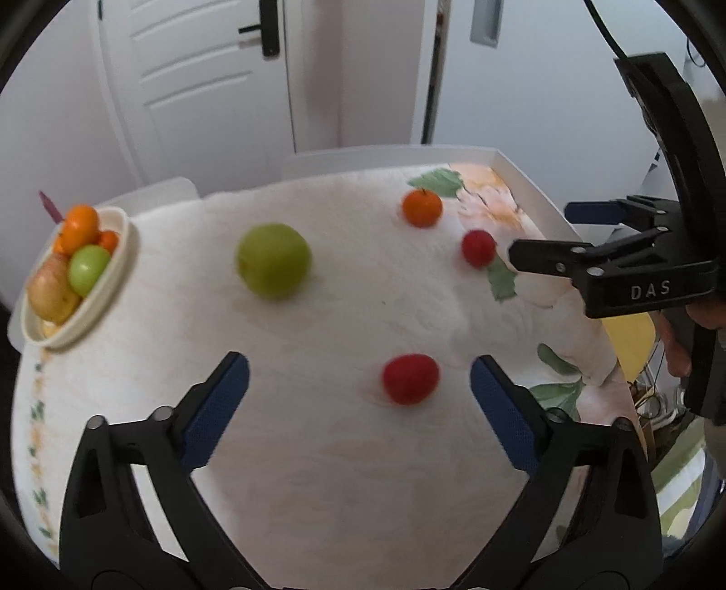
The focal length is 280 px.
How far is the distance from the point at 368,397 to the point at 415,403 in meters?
0.029

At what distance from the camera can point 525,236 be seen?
254 millimetres

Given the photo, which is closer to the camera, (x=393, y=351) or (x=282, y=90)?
(x=393, y=351)

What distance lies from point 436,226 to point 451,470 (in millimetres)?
210

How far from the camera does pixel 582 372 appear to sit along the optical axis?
162 mm

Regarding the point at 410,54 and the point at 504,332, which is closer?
the point at 504,332

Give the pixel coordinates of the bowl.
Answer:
[120, 254]

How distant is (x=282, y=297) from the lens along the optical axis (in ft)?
0.671

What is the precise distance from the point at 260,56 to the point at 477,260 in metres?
1.051

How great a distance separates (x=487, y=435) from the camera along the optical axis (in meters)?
0.142

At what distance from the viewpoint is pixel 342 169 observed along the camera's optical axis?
29.8 cm

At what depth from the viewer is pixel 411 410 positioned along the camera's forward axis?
15.5 cm

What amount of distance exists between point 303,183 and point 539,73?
1.325ft

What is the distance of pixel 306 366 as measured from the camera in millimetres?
172

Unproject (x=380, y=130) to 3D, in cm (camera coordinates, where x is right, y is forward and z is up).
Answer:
(3.7, 50.3, 29.4)

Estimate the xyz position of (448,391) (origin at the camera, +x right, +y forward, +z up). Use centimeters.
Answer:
(5.6, 16.2, -7.2)

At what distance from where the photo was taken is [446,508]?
0.375 ft

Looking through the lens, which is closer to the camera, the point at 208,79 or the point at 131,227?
the point at 131,227
